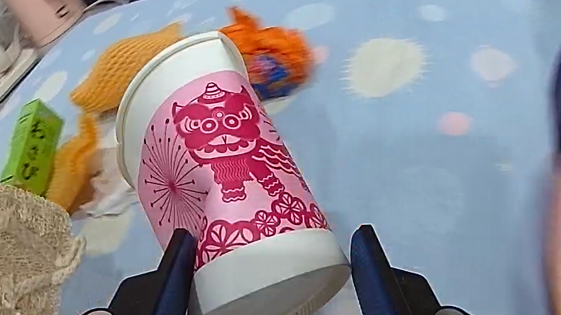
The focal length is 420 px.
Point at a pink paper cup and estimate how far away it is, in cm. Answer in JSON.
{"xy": [204, 159], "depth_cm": 11.1}
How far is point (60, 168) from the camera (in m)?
0.33
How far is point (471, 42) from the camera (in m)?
0.29
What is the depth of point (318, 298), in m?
0.11
